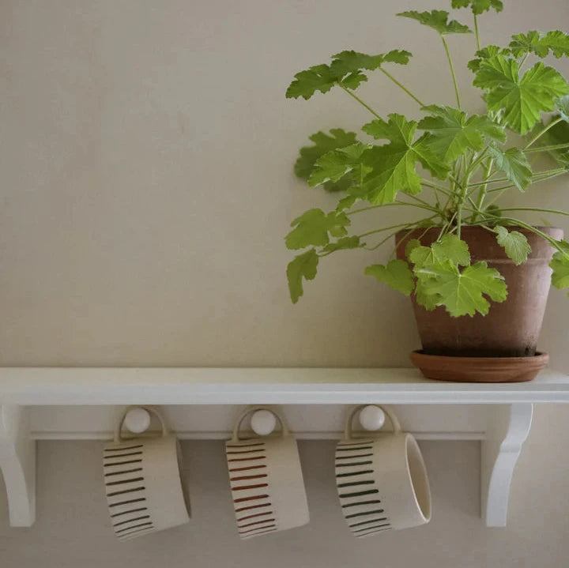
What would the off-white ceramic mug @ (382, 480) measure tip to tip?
approximately 12.0 cm

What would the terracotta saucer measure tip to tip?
approximately 11.9 cm

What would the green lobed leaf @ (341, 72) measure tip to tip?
approximately 11.4 cm

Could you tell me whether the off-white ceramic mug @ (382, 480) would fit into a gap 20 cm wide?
yep

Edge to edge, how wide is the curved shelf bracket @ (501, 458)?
approximately 3.5 cm

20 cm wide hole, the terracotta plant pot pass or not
yep

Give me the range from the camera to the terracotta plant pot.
approximately 99.6 cm

